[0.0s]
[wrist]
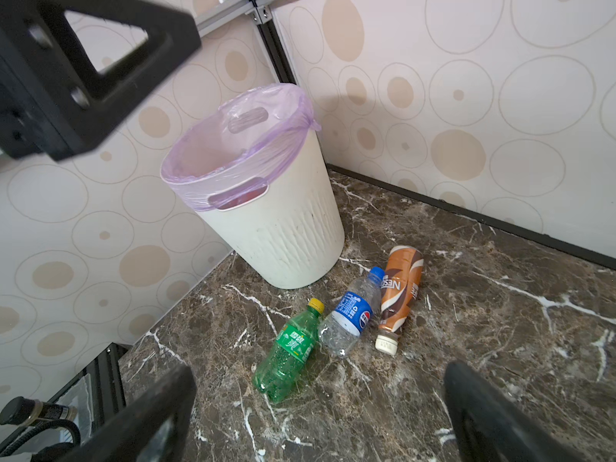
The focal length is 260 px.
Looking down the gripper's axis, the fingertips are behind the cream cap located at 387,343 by 21.2 centimeters.
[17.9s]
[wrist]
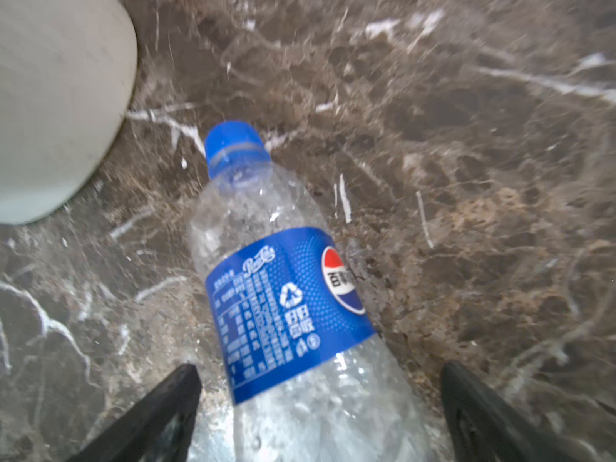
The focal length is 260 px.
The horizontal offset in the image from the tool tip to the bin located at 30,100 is 17.7 centimeters left.
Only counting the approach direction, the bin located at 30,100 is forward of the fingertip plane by 11.7 centimeters.
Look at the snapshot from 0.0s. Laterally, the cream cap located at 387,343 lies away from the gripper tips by 10.5 centimeters right.
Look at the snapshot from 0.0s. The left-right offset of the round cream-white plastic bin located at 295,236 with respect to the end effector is 3.8 centimeters left.
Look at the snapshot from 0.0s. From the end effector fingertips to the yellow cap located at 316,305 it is 37.5 centimeters.
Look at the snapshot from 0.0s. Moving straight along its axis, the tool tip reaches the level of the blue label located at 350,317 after 24.7 centimeters.
